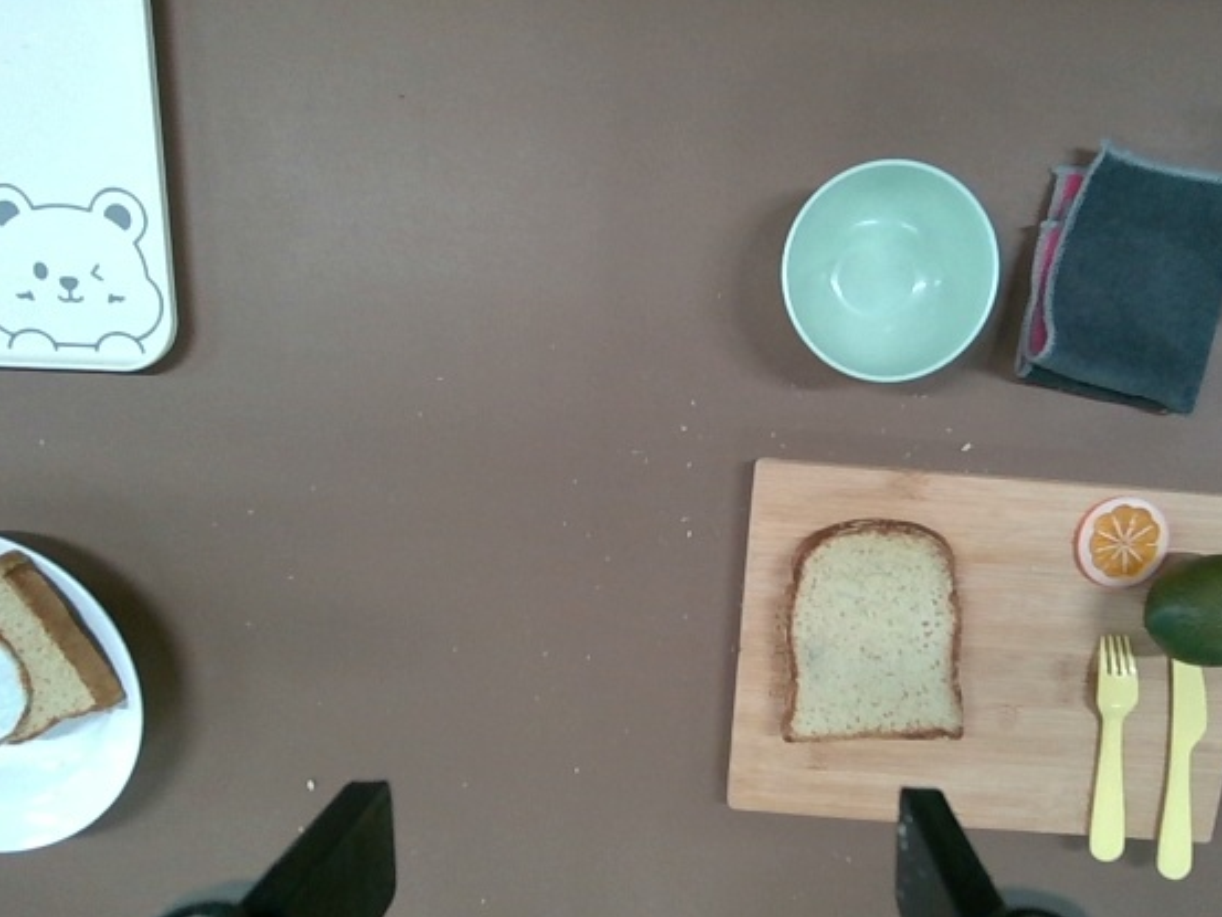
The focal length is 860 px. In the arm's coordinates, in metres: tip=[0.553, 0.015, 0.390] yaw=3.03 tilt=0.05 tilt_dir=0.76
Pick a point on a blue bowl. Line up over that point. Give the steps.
Blue bowl: at (889, 250)
Where the gripper would land: (708, 494)
Gap right in the picture ~ 0.108 m
Gap up in the picture ~ 0.148 m
Picture right, in the arm's axes = (cos(yaw), sin(yaw)) = (cos(3.03), sin(3.03)) = (-0.994, 0.111)
Picture up, in the arm's axes = (-sin(yaw), cos(yaw)) = (-0.111, -0.994)
Move = gap right * picture right + gap up * picture up = 0.108 * (-0.994, 0.111) + 0.148 * (-0.111, -0.994) = (-0.124, -0.135) m
New position = tip + move = (0.553, 0.015) + (-0.124, -0.135) = (0.429, -0.120) m
Distance to move = sqrt((-0.124)**2 + (-0.135)**2) = 0.183 m
Lined up already (within 0.02 m)? 0.183 >= 0.02, so no
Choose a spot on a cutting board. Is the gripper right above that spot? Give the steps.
Cutting board: at (1037, 615)
Where the gripper would land: (708, 494)
Gap right in the picture ~ 0.209 m
Gap up in the picture ~ -0.077 m
Picture right, in the arm's axes = (cos(yaw), sin(yaw)) = (cos(3.03), sin(3.03)) = (-0.994, 0.111)
Picture up, in the arm's axes = (-sin(yaw), cos(yaw)) = (-0.111, -0.994)
Move = gap right * picture right + gap up * picture up = 0.209 * (-0.994, 0.111) + (-0.077) * (-0.111, -0.994) = (-0.199, 0.100) m
New position = tip + move = (0.553, 0.015) + (-0.199, 0.100) = (0.354, 0.115) m
Distance to move = sqrt((-0.199)**2 + 0.100**2) = 0.223 m
Lined up (within 0.02 m)? 0.223 >= 0.02, so no
